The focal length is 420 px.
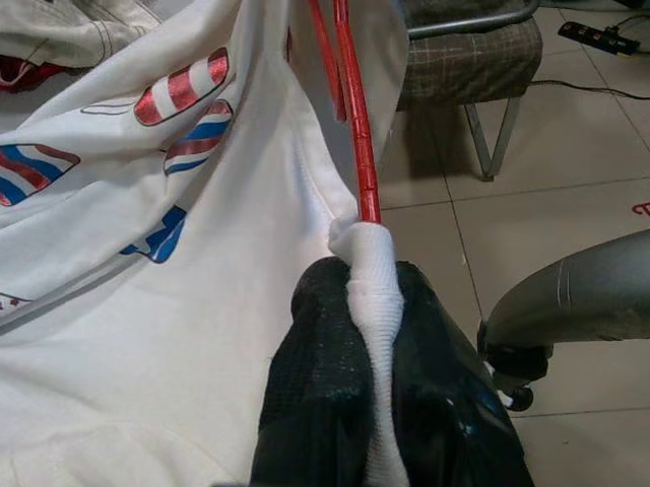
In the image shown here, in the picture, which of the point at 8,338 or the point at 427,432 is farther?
the point at 8,338

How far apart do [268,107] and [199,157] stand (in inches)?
1.57

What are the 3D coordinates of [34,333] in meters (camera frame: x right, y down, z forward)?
(-0.137, 0.041, 0.189)

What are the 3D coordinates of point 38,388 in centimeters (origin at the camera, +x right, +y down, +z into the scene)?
(-12.7, 6.2, 17.7)

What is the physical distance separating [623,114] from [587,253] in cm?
107.2

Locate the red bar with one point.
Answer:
(355, 141)

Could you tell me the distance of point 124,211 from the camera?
19.8 cm

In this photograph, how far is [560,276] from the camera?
1.415 feet

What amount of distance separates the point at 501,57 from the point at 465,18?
0.114 meters

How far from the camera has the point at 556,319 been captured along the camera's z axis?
0.438m

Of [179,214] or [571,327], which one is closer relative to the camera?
[179,214]

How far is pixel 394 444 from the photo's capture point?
0.061 metres

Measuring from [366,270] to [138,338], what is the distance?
0.148m

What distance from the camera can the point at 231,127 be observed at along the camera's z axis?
0.187 m

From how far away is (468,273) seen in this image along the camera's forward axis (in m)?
1.002

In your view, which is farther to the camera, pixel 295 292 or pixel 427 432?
pixel 295 292

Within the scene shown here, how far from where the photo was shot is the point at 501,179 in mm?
1124

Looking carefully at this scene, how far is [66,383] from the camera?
17.9 centimetres
